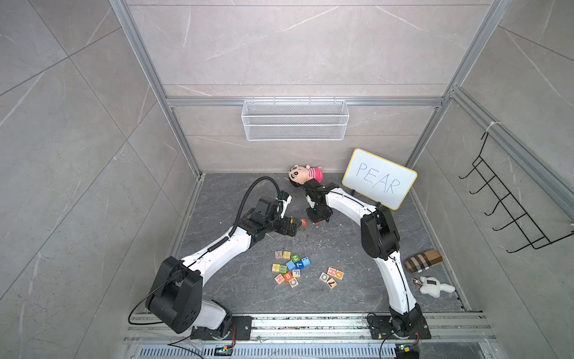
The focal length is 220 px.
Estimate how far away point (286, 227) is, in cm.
75.4
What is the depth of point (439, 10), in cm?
71.3
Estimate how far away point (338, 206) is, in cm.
72.2
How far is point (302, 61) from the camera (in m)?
0.823
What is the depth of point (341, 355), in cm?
71.1
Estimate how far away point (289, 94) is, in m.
0.921
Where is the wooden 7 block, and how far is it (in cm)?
(331, 283), 83.8 cm
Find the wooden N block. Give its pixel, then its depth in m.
(280, 278), 0.849 m
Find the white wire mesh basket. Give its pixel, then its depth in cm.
(260, 124), 95.5 cm
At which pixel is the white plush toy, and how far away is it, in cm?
(431, 287), 81.2 cm
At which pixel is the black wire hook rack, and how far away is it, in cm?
(522, 221), 65.7 cm
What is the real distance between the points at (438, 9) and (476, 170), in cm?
55.8
